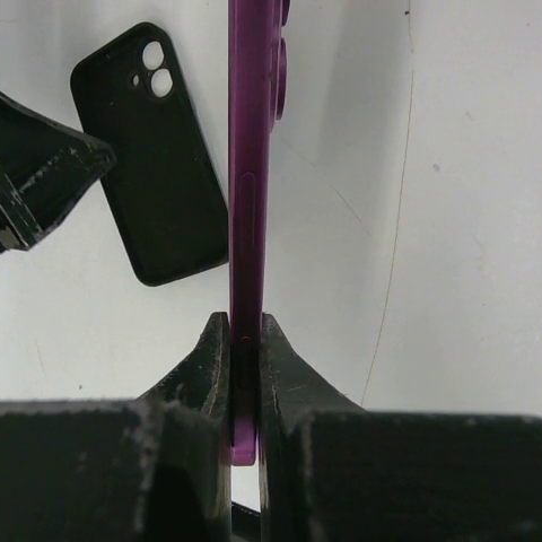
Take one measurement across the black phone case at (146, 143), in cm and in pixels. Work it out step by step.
True size: about 15.3 cm
Opposite edges: (112, 41), (190, 274)
Apparent size = sqrt((190 - 112)^2 + (274 - 41)^2) = 246 px
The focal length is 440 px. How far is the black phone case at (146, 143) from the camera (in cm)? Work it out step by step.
Distance = focal length * true size / apparent size = 440 * 15.3 / 246 = 27.4 cm
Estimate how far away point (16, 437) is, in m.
0.033
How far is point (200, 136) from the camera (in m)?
0.268
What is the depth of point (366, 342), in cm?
25.0
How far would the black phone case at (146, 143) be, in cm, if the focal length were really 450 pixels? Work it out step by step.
Distance = focal length * true size / apparent size = 450 * 15.3 / 246 = 28.0 cm
